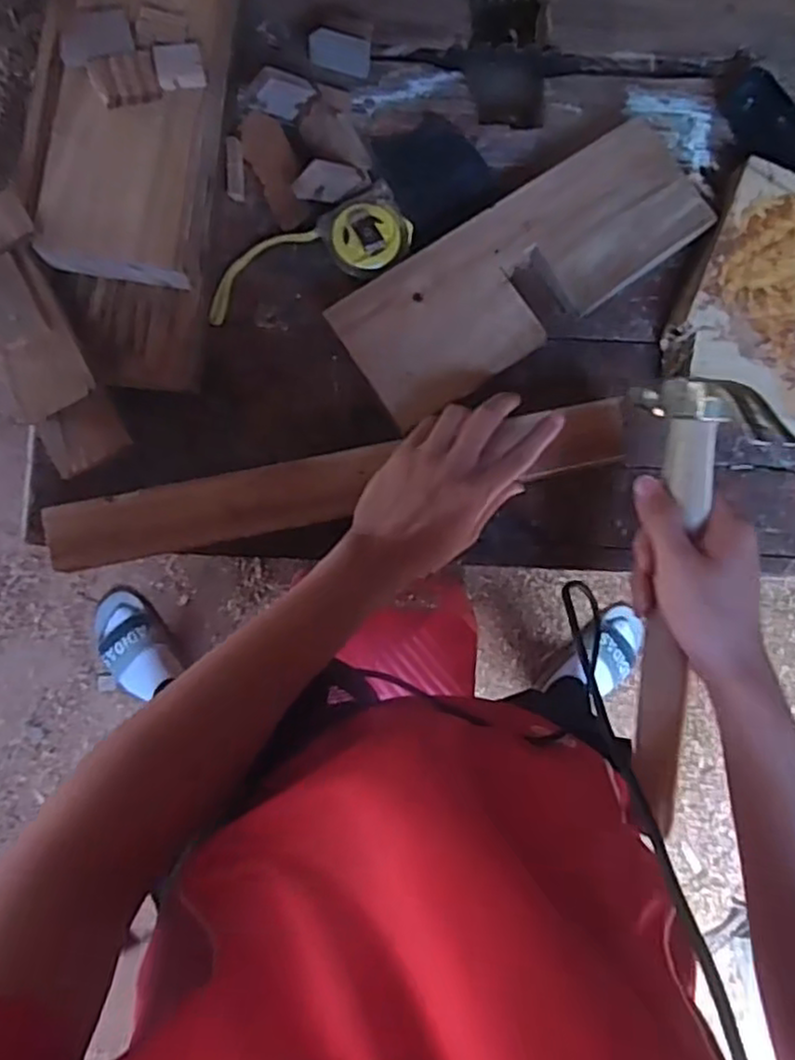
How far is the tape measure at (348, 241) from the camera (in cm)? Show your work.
Edges: (209, 320), (410, 221)
Real span ≈ 18.6 cm
Span in the image = √((410 − 209)² + (320 − 221)²) = 224 px
Focal length ≈ 710 px
Depth = focal length × real span ÷ span in the image = 710 × 18.6 ÷ 224 = 59.0 cm
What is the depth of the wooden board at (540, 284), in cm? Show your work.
Edges: (362, 375), (680, 165)
Real span ≈ 31.5 cm
Span in the image = √((680 − 362)² + (375 − 165)²) = 381 px
Depth = focal length × real span ÷ span in the image = 710 × 31.5 ÷ 381 = 58.7 cm
